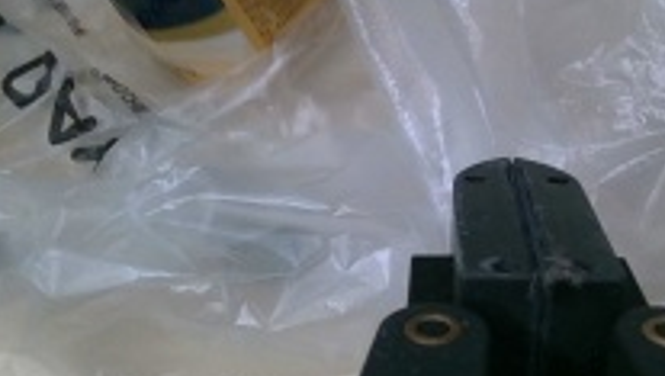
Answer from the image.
Comparing point x=69, y=155 with point x=592, y=310, the object at greater depth is point x=69, y=155.
From the lens, point x=203, y=117 is about eighteen centimetres away.
Seen from the camera, of point x=595, y=114 and point x=75, y=239 the further one is point x=75, y=239.
In this image, the depth of point x=252, y=290 is roughly seventeen centimetres.
The distance of point x=595, y=114 from point x=75, y=239 is about thirteen centimetres.
